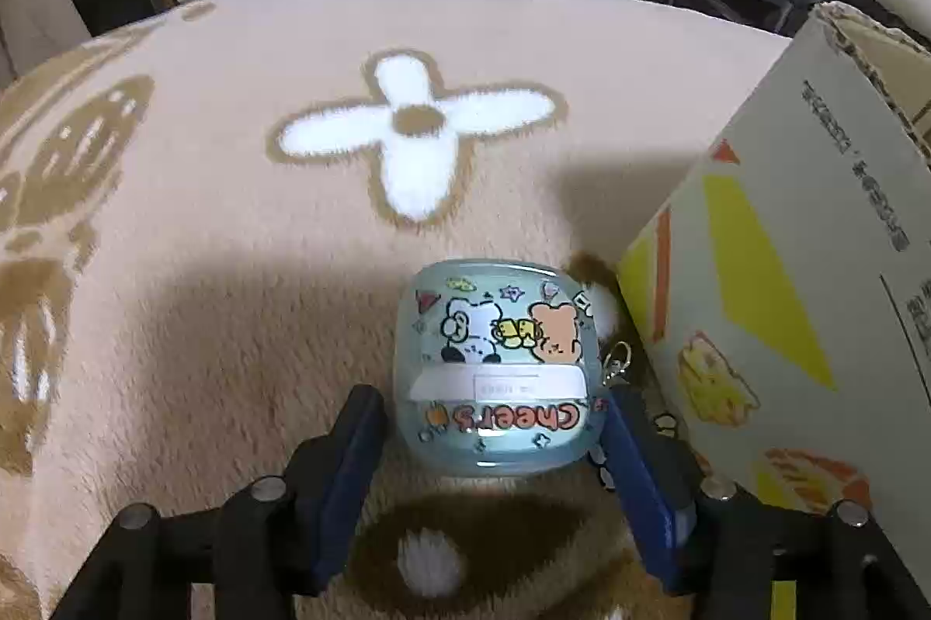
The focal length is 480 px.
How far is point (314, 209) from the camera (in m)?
0.16
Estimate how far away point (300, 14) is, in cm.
22.2
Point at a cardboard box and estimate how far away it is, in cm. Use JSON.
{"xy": [845, 295], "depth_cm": 7.1}
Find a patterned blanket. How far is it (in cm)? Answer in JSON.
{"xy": [202, 232], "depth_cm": 14.6}
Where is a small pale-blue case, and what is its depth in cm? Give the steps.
Position in the image: (497, 370)
Edges: (491, 477), (510, 261)
Apparent size = √((510 − 491)² + (477 − 261)²) = 217 px
Physical size ≈ 5.3 cm
Distance from the camera = focal length × physical size ÷ apparent size = 480 × 5.3 ÷ 217 = 11.7 cm
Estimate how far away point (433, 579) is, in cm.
10.7
